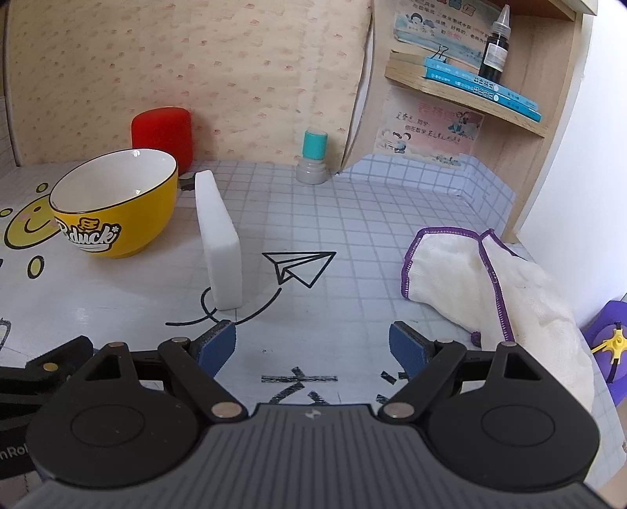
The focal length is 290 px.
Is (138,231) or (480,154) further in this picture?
(480,154)

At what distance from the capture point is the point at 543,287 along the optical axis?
23.1cm

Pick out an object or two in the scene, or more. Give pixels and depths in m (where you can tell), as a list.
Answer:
- sponge [219,239]: 0.161 m
- bowl [114,204]
- wooden shelf [465,100]: 0.205 m
- teal-capped bottle [312,156]: 0.331 m

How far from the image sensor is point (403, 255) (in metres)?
0.268

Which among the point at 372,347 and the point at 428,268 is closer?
the point at 372,347

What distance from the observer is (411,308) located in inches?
8.58

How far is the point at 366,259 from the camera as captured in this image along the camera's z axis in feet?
0.837

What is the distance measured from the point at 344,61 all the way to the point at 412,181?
0.187m

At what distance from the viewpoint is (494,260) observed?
0.269m

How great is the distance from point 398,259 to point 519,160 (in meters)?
0.199

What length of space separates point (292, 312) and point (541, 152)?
11.96 inches

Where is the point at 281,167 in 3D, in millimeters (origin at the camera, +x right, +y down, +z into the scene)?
(-44, -118, 376)

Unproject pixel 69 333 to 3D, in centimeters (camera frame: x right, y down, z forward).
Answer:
(-17.3, 5.4, 14.8)

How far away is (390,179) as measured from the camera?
38.2cm

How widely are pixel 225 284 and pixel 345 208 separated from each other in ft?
0.591

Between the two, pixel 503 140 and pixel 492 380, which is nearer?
pixel 492 380

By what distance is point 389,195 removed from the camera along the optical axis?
0.357m

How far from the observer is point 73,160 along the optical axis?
338mm
